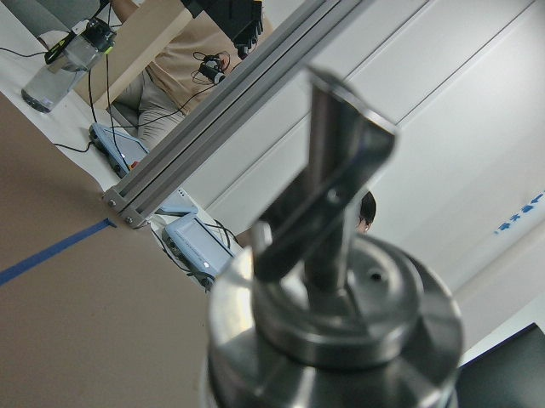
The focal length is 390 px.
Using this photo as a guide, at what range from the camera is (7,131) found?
49.1 centimetres

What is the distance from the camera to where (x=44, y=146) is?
53.7cm

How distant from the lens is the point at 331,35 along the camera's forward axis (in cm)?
50.0

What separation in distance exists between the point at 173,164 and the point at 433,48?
232.9 centimetres

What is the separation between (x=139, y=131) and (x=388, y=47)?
64.79 inches

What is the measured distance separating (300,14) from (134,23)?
0.807m

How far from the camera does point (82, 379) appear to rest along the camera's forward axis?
0.314m

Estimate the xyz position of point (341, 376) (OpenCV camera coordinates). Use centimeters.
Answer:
(2.4, 6.1, 13.8)

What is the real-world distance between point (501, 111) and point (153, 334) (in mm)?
2646

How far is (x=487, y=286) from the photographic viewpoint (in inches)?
91.91

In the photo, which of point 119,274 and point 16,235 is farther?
point 119,274

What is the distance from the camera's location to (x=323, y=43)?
503 millimetres

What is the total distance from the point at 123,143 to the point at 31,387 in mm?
856

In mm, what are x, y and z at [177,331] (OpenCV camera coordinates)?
(-114, 154, 467)

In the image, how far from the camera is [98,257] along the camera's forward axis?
453 millimetres

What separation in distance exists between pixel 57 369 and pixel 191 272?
0.534 metres

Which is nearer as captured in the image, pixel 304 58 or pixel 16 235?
pixel 16 235

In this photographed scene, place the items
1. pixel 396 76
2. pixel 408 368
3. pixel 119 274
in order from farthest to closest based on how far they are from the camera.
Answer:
pixel 396 76 → pixel 119 274 → pixel 408 368

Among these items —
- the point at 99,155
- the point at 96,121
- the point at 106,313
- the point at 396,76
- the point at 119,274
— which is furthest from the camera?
the point at 396,76

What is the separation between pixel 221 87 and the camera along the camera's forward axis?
515 millimetres

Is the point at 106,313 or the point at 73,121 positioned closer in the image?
the point at 106,313

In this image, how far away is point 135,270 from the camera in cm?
49.4

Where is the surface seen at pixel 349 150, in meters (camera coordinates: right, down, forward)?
(0.025, -0.017, 0.131)
